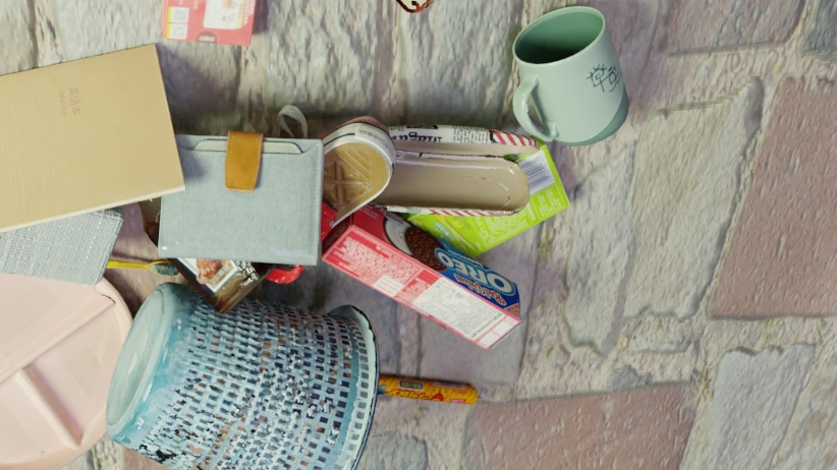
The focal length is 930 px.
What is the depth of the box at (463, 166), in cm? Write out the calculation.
Endpoints: (394, 166), (552, 174)
Actual size ≈ 14.6 cm
Size in pixels = sqrt((552 - 394)^2 + (174 - 166)^2) = 158 px
Distance from the camera = focal length * actual size / size in pixels = 930 * 14.6 / 158 = 85.9 cm
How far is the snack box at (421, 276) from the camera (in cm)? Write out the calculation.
Endpoints: (339, 226), (519, 324)
Actual size ≈ 20.1 cm
Size in pixels = sqrt((519 - 339)^2 + (324 - 226)^2) = 205 px
Distance from the camera = focal length * actual size / size in pixels = 930 * 20.1 / 205 = 91.2 cm
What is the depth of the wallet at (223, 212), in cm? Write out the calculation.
Endpoints: (160, 200), (322, 200)
Actual size ≈ 13.1 cm
Size in pixels = 322 - 160 = 162 px
Distance from the camera = focal length * actual size / size in pixels = 930 * 13.1 / 162 = 75.2 cm
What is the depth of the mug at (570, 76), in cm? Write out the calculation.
Endpoints: (571, 5), (571, 146)
Actual size ≈ 12.7 cm
Size in pixels = 146 - 5 = 141 px
Distance from the camera = focal length * actual size / size in pixels = 930 * 12.7 / 141 = 83.8 cm
